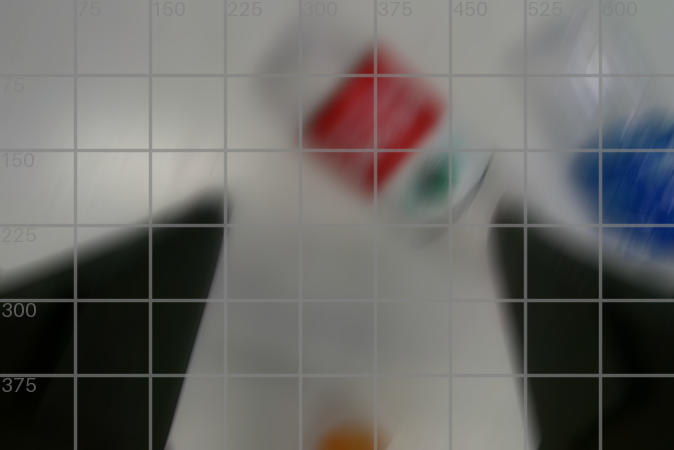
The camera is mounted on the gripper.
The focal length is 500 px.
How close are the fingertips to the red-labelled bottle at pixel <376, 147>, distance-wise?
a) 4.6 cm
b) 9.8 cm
b
